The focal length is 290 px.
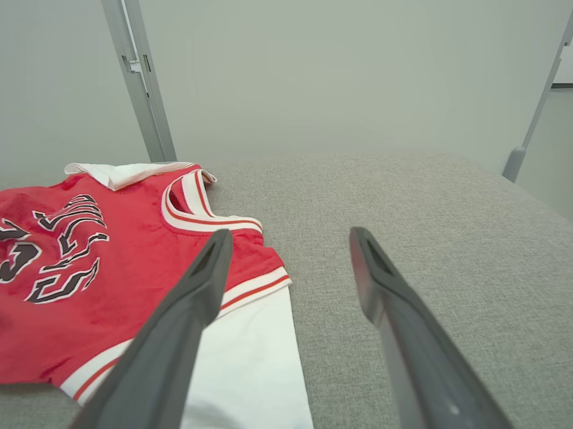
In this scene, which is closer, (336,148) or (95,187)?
(95,187)

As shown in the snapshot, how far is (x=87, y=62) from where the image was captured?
2.140 ft

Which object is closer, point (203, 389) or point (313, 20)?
point (203, 389)

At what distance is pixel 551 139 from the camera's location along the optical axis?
6.912 feet

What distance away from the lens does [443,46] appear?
2.215 ft

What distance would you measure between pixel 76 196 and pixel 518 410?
1.434ft

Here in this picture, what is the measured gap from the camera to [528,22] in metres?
0.655

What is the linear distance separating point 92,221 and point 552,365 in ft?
1.264

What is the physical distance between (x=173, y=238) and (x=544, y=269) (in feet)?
1.119

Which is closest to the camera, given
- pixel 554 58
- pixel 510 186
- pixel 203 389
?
pixel 203 389

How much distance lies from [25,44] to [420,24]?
34.88 inches

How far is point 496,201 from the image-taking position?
355 millimetres

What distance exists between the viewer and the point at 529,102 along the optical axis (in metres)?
0.760

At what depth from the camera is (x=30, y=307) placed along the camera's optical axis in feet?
0.661

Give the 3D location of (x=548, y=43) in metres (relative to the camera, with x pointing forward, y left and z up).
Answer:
(0.680, -0.623, 0.409)

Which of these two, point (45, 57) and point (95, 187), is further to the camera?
point (45, 57)

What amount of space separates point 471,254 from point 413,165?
0.203 meters

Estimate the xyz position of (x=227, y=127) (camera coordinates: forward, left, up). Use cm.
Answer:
(75.5, 15.2, 22.5)

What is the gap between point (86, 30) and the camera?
24.26 inches

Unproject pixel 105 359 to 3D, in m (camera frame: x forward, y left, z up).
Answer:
(0.176, 0.112, -0.090)

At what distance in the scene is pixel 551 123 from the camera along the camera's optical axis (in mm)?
2319

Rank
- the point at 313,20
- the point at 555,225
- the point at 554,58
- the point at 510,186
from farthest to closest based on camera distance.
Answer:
the point at 554,58 > the point at 313,20 > the point at 510,186 > the point at 555,225

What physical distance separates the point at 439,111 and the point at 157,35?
2.301 feet
